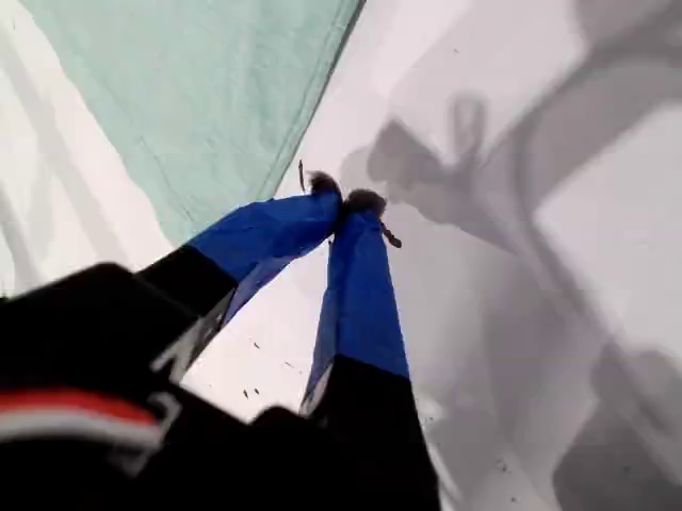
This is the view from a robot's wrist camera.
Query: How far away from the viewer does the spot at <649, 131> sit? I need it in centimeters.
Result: 10.5 centimeters
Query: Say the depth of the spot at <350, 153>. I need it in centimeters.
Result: 15.8 centimeters
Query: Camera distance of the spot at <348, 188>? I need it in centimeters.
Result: 16.4 centimeters
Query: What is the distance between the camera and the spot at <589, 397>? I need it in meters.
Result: 0.136 meters
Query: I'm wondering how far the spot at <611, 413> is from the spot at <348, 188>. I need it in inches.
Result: 3.7 inches
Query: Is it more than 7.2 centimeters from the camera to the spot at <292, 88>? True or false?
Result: True
